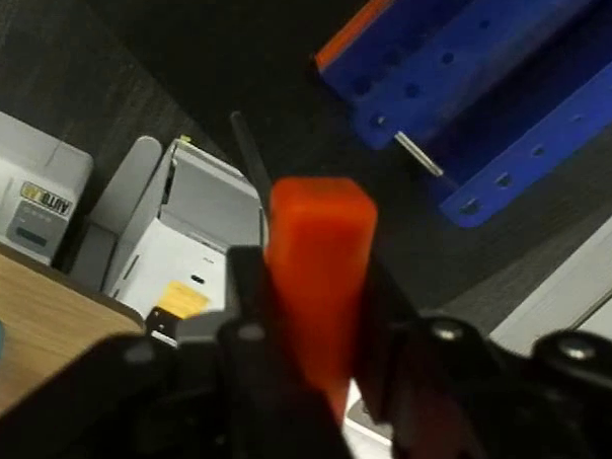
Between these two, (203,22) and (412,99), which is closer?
(412,99)

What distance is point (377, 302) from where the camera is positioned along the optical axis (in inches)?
5.85

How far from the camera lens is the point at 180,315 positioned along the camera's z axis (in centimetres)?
129.2

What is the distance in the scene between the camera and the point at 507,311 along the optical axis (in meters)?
1.742

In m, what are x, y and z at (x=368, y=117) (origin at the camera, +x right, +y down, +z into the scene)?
(0.030, -0.057, 0.392)

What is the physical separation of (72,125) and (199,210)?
38.0cm

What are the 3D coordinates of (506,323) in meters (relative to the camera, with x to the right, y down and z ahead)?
(0.442, 0.215, 1.752)

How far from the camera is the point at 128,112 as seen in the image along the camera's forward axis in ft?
4.821

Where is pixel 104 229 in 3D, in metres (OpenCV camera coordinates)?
(-0.432, -0.001, 1.548)

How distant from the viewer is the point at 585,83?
0.389 metres

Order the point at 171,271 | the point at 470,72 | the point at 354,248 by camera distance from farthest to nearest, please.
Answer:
the point at 171,271
the point at 470,72
the point at 354,248

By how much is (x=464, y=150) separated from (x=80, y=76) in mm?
1155

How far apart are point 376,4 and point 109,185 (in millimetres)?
1177

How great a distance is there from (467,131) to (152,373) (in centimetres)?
35.6

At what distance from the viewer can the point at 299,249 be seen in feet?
0.483

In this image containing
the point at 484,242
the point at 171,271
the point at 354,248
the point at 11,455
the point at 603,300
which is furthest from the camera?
the point at 603,300

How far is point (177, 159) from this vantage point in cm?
143.4

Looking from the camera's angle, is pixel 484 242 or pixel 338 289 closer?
pixel 338 289

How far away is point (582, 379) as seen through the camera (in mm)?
127

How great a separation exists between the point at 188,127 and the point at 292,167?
103.4 cm

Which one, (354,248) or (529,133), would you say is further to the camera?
(529,133)

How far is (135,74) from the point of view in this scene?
1.435 m

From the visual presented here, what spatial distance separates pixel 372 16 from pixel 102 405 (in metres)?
0.350
